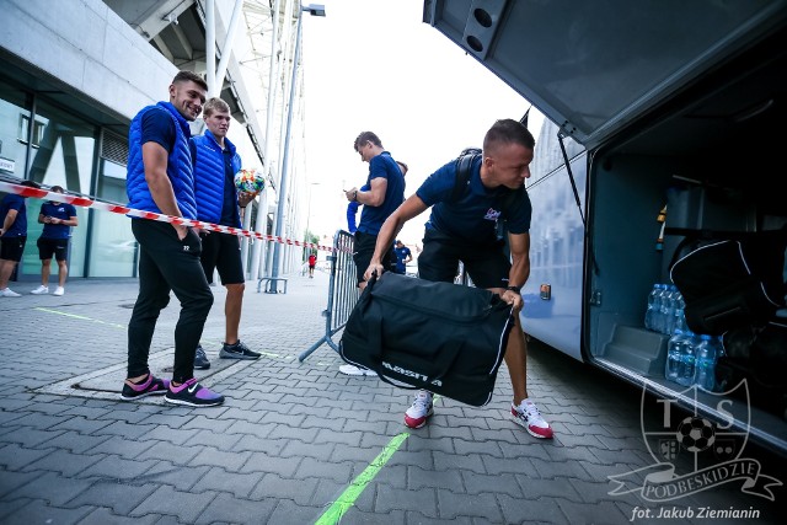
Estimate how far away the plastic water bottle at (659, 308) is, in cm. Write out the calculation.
Endpoints: (658, 284), (656, 331)
Actual span ≈ 38.8 cm
Apparent span = √((658 - 656)² + (331 - 284)²) = 47 px
Focal length ≈ 400 px
Distance = focal length × actual span / apparent span = 400 × 38.8 / 47 = 330.2 cm
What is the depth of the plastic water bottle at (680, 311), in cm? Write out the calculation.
Endpoints: (677, 291), (680, 330)
Actual span ≈ 29.8 cm
Apparent span = √((680 - 677)² + (330 - 291)²) = 39 px
Distance = focal length × actual span / apparent span = 400 × 29.8 / 39 = 305.6 cm
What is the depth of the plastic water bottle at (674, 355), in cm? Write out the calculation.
Endpoints: (678, 328), (671, 381)
Actual span ≈ 37.5 cm
Apparent span = √((678 - 671)² + (381 - 328)²) = 53 px
Distance = focal length × actual span / apparent span = 400 × 37.5 / 53 = 283.0 cm
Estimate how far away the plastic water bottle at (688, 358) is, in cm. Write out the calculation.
Endpoints: (691, 331), (683, 385)
Actual span ≈ 38.6 cm
Apparent span = √((691 - 683)² + (385 - 331)²) = 55 px
Distance = focal length × actual span / apparent span = 400 × 38.6 / 55 = 280.7 cm
